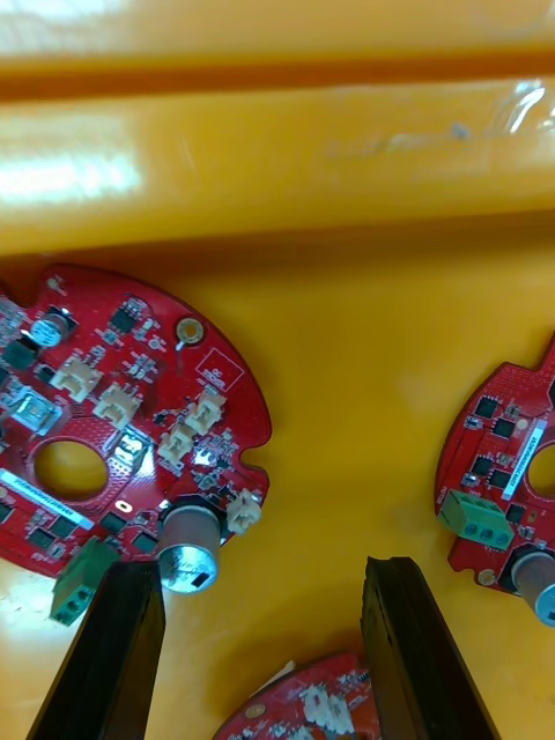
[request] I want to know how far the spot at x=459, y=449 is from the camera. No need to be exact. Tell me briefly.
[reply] In camera coordinates, the spot at x=459, y=449 has a depth of 14 cm.
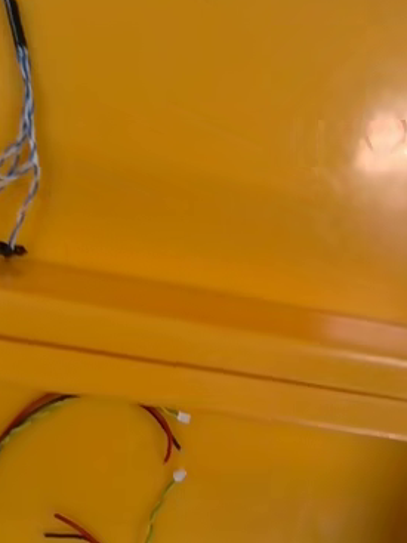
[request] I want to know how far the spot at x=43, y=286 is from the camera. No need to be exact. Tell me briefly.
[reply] In camera coordinates, the spot at x=43, y=286 has a depth of 21 cm.
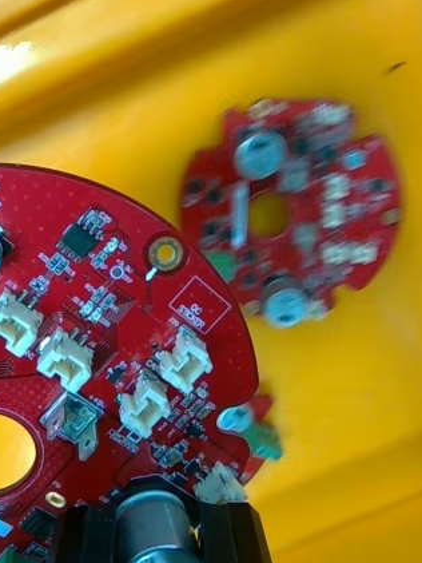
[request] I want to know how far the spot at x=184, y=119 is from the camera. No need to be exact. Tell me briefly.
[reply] In camera coordinates, the spot at x=184, y=119 has a depth of 21 cm.
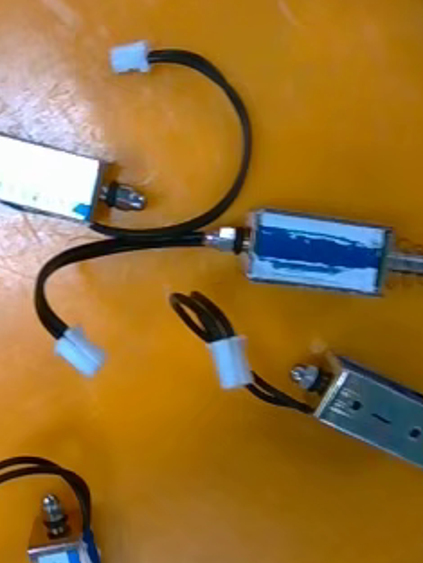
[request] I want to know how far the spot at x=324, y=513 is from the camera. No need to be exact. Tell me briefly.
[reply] In camera coordinates, the spot at x=324, y=513 has a depth of 18 cm.
